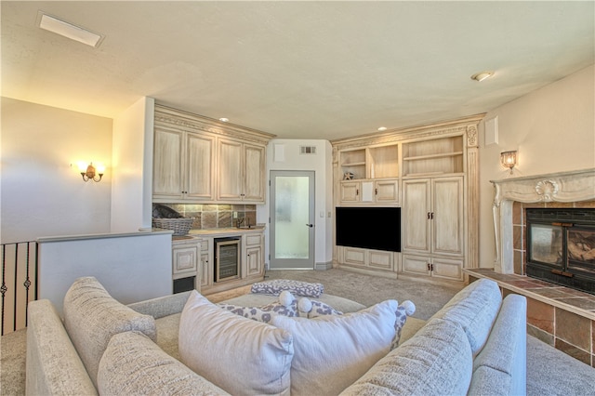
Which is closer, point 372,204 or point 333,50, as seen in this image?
point 333,50

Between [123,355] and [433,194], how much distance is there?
4582 millimetres

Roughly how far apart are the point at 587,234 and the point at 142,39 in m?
4.33

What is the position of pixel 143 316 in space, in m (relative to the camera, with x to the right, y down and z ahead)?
(-0.59, 0.45, 1.06)

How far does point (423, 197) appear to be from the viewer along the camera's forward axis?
459 centimetres

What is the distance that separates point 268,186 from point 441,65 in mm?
3538

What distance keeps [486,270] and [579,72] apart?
240 centimetres

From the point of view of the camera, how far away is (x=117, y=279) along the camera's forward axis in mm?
2449

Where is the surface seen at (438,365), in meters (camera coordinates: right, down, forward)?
(0.38, 0.45, 0.75)

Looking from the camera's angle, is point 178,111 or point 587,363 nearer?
point 587,363

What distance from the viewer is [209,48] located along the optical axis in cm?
234

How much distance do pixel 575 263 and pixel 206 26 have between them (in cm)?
397

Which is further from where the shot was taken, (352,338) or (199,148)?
(199,148)

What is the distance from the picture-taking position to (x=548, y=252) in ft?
10.0

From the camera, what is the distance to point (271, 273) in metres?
5.04

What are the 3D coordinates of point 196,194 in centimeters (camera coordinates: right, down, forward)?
(-147, -5, 407)

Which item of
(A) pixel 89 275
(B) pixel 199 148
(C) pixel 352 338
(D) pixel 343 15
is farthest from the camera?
(B) pixel 199 148

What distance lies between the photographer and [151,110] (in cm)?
343

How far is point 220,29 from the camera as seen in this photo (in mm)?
2080

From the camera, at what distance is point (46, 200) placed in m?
3.62

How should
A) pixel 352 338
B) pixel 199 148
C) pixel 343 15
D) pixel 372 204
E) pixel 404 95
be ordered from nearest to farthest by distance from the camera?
pixel 352 338 < pixel 343 15 < pixel 404 95 < pixel 199 148 < pixel 372 204

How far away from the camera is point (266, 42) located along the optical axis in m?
2.23

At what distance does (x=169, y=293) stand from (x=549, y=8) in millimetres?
3824
